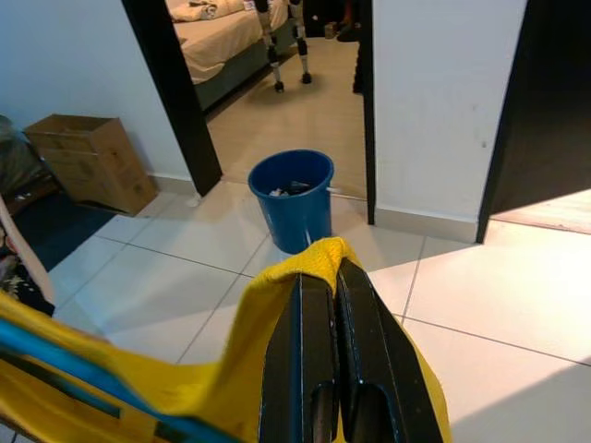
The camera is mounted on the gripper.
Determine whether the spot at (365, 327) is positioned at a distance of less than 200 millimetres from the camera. yes
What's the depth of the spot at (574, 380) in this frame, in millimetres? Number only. 846
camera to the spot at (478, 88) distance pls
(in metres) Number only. 0.898
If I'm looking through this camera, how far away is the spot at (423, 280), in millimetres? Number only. 1112
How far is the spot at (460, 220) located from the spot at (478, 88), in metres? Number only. 0.414
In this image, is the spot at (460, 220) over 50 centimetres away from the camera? yes
